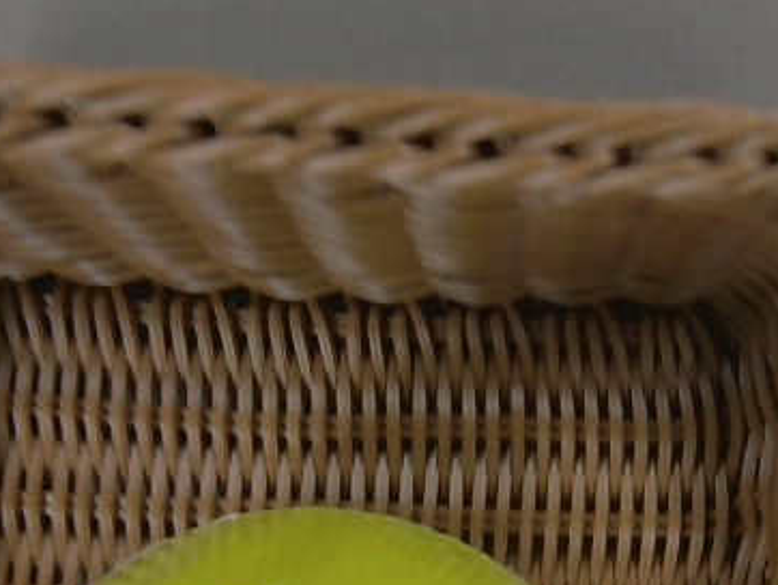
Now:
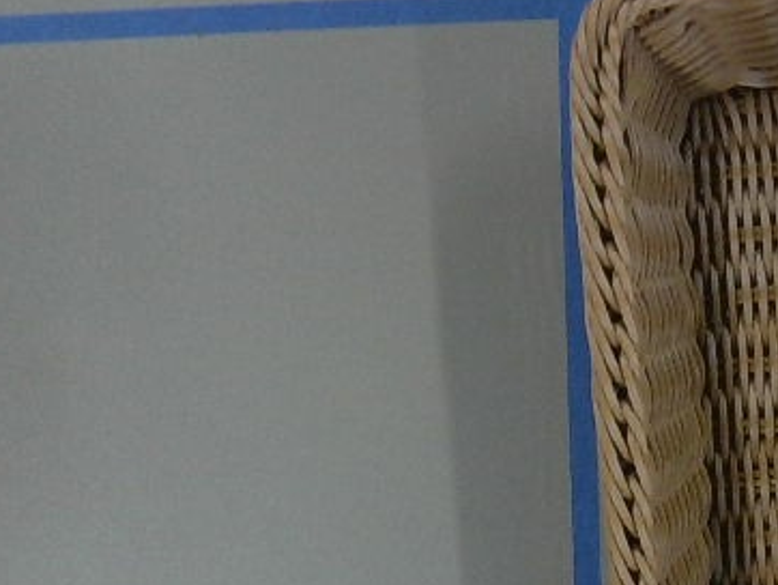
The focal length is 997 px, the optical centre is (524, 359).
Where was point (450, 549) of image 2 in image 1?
out of view
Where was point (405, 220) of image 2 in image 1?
out of view
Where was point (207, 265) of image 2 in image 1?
out of view
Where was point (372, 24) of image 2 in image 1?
out of view
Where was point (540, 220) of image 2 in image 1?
out of view
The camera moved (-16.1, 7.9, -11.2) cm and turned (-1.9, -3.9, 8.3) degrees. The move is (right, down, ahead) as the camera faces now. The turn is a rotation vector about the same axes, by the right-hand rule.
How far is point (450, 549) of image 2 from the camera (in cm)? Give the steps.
Same point in image 1: out of view, so can't triangulate
Depth by eye ≈ 36.3 cm
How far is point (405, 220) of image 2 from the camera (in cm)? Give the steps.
Same point in image 1: out of view, so can't triangulate
Depth by eye ≈ 35.2 cm
